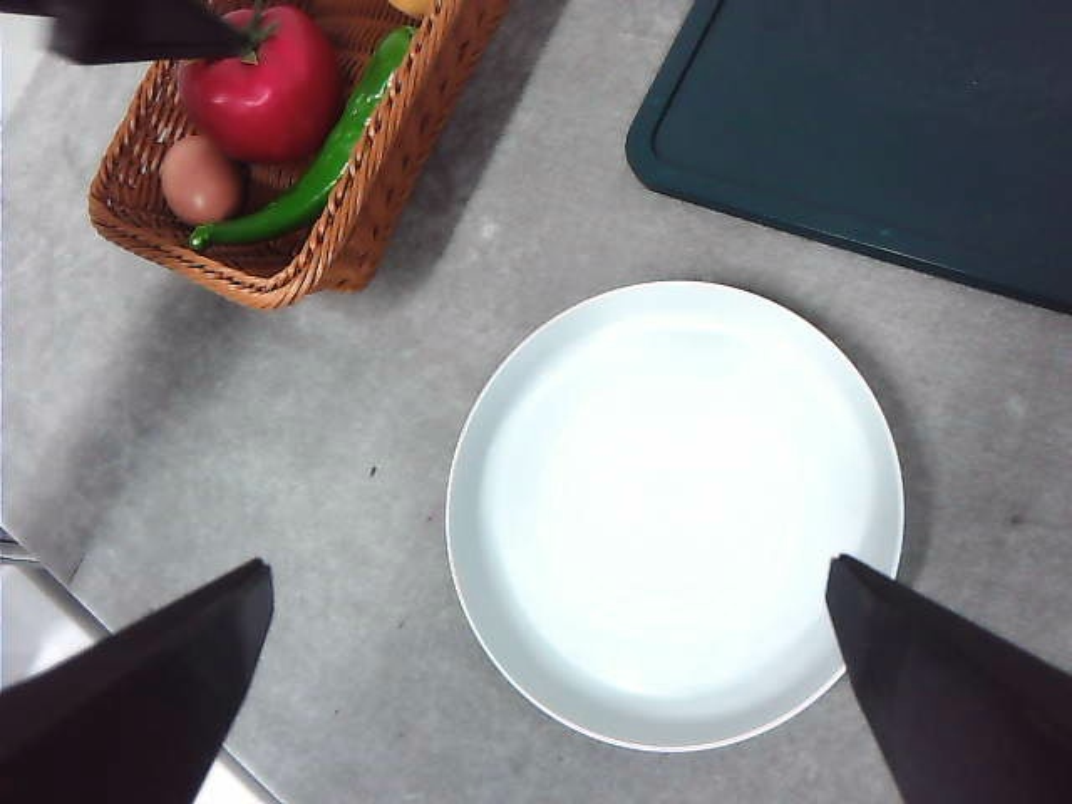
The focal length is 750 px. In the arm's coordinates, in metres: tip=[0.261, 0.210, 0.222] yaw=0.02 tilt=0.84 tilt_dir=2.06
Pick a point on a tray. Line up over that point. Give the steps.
Tray: at (873, 134)
Spot straight below the gripper: (775, 638)
Error right in the picture ≈ 0.061 m
Error up in the picture ≈ 0.200 m
Picture right, in the arm's axes = (cos(yaw), sin(yaw)) = (cos(0.02), sin(0.02)) = (1.000, 0.020)
Picture up, in the arm's axes = (-sin(yaw), cos(yaw)) = (-0.020, 1.000)
Move = error right × picture right + error up × picture up = 0.061 × (1.000, 0.020) + 0.200 × (-0.020, 1.000) = (0.057, 0.201) m
Goal = tip + move = (0.261, 0.210) + (0.057, 0.201) = (0.318, 0.411) m
Distance to move = √(0.057² + 0.201²) = 0.209 m
Already lined up (within 0.02 m)? 0.209 ≥ 0.02, so no
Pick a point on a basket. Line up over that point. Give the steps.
Basket: at (360, 216)
Spot straight below the gripper: (775, 638)
Error right in the picture ≈ -0.173 m
Error up in the picture ≈ 0.202 m
Picture right, in the arm's axes = (cos(yaw), sin(yaw)) = (cos(0.02), sin(0.02)) = (1.000, 0.020)
Picture up, in the arm's axes = (-sin(yaw), cos(yaw)) = (-0.020, 1.000)
Move = error right × picture right + error up × picture up = -0.173 × (1.000, 0.020) + 0.202 × (-0.020, 1.000) = (-0.177, 0.199) m
Goal = tip + move = (0.261, 0.210) + (-0.177, 0.199) = (0.084, 0.409) m
Distance to move = √((-0.177)² + 0.199²) = 0.266 m
Already lined up (within 0.02 m)? 0.266 ≥ 0.02, so no
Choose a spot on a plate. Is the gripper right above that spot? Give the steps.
Plate: at (672, 511)
Spot straight below the gripper: (775, 638)
Error right in the picture ≈ -0.036 m
Error up in the picture ≈ 0.051 m
Picture right, in the arm's axes = (cos(yaw), sin(yaw)) = (cos(0.02), sin(0.02)) = (1.000, 0.020)
Picture up, in the arm's axes = (-sin(yaw), cos(yaw)) = (-0.020, 1.000)
Move = error right × picture right + error up × picture up = -0.036 × (1.000, 0.020) + 0.051 × (-0.020, 1.000) = (-0.037, 0.050) m
Goal = tip + move = (0.261, 0.210) + (-0.037, 0.050) = (0.224, 0.260) m
Distance to move = √((-0.037)² + 0.050²) = 0.062 m
Lined up (within 0.02 m)? 0.062 ≥ 0.02, so no
